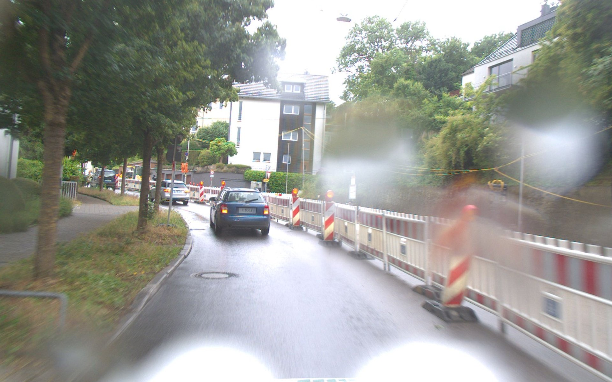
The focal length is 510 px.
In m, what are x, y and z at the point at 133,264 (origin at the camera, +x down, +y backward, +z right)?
(1.15, -8.06, -2.79)

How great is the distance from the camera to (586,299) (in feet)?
13.7

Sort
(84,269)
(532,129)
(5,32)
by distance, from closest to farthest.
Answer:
(5,32) < (84,269) < (532,129)

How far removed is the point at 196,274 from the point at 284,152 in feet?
158

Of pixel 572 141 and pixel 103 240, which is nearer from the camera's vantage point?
pixel 103 240

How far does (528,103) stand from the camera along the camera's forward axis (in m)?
18.3

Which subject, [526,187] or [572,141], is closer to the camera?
[572,141]

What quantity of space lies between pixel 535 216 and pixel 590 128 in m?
3.90

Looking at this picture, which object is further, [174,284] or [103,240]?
[103,240]

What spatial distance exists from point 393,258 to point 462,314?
11.7 feet

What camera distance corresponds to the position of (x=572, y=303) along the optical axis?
4369 mm

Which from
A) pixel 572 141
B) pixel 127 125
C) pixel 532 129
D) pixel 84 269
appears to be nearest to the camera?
pixel 84 269

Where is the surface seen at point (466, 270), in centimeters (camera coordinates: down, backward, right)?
(95, -622, 188)

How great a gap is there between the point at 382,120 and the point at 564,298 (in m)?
55.1

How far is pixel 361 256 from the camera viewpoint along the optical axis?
1147 cm

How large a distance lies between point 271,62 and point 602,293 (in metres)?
11.3

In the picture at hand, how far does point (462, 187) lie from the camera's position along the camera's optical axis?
2340 cm

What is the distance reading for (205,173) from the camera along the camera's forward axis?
5481 centimetres

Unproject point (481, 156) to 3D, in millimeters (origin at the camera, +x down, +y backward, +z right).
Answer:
(-1282, -22050, 7313)

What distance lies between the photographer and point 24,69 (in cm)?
621

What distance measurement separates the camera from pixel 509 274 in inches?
218

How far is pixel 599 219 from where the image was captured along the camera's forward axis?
15437 mm

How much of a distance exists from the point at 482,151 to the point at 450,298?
16768mm
